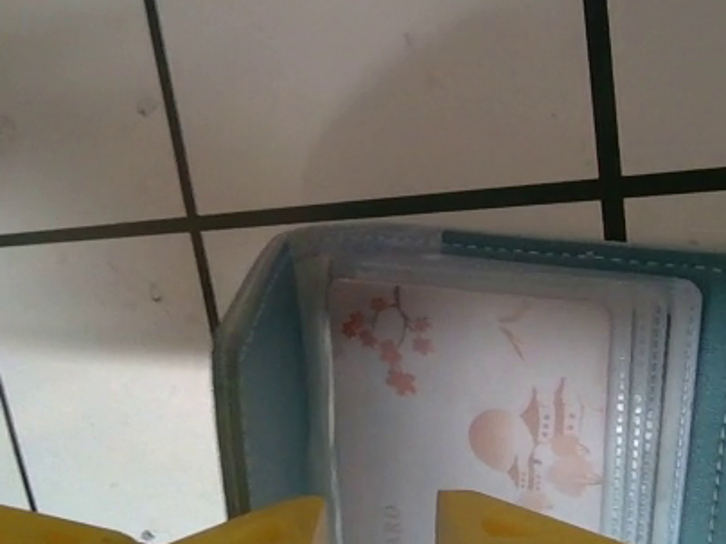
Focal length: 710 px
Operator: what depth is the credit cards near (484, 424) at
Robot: 5.5 inches.
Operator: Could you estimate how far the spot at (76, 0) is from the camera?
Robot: 6.9 inches.
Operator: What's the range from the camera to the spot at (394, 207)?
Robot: 5.9 inches.
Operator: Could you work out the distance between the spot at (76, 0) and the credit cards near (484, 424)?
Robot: 5.6 inches.
